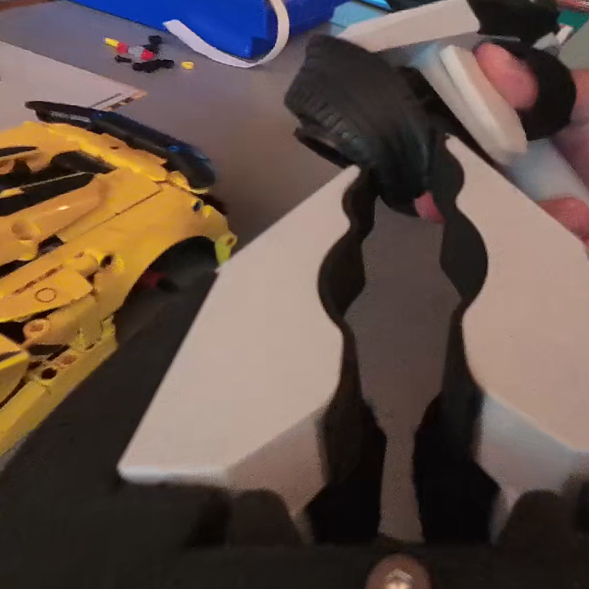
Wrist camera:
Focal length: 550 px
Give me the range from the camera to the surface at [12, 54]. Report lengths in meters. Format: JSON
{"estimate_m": 0.450}

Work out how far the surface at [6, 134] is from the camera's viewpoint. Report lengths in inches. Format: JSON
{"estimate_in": 11.1}

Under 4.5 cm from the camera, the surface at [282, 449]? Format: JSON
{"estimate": false}

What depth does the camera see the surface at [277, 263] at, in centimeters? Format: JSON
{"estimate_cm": 9.8}

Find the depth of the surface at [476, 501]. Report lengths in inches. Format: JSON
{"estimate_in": 8.0}

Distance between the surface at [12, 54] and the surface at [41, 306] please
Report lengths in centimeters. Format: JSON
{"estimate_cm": 33.2}

